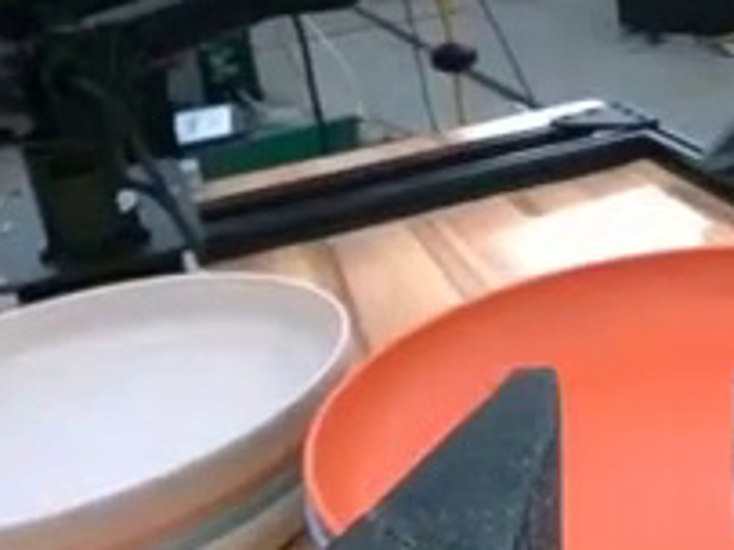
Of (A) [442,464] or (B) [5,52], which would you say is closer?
(A) [442,464]

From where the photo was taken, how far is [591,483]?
0.319 meters

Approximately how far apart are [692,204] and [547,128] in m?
0.169

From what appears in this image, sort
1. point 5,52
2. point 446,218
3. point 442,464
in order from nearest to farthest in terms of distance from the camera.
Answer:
point 442,464 < point 5,52 < point 446,218

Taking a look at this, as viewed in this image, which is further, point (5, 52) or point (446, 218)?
point (446, 218)

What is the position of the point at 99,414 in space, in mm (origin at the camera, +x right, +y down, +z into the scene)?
(-96, 51, 457)

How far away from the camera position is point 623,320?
0.378 m

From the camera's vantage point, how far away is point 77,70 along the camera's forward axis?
66.2 cm

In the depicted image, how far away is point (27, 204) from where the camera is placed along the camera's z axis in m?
0.795

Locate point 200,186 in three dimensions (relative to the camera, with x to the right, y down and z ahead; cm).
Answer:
(-10.8, -6.0, 80.9)

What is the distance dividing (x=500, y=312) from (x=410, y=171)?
1.398 feet

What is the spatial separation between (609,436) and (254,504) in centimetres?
10.3

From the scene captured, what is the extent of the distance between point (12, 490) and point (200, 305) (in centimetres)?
9.5

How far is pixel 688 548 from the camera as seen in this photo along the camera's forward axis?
282mm

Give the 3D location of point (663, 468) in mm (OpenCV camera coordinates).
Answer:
(82, 53, 317)

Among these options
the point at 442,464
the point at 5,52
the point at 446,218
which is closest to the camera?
the point at 442,464

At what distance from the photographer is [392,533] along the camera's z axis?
7.4 centimetres

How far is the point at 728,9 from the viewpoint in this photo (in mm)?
3936

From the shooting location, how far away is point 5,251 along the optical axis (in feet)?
2.393

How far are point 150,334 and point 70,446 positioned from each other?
5.3 centimetres

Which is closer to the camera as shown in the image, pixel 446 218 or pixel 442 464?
pixel 442 464

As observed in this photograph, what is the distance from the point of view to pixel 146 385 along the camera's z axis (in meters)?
0.462

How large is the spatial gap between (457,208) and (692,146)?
0.509 ft
